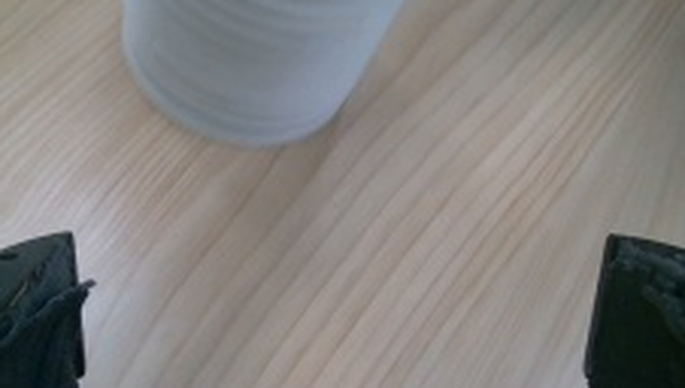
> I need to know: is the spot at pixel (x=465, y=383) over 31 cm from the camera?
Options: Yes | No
No
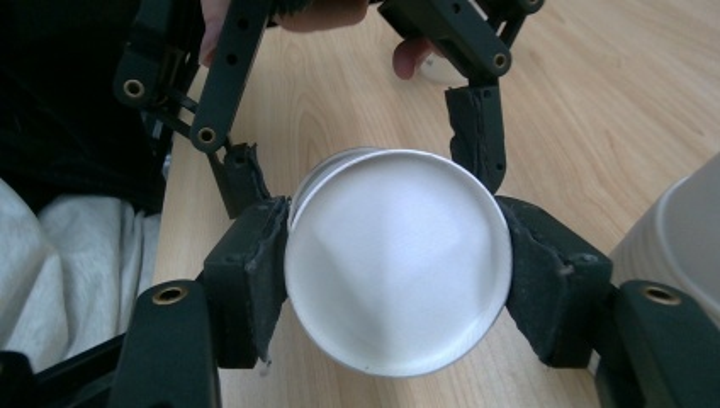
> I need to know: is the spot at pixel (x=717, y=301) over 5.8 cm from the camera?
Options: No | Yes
Yes
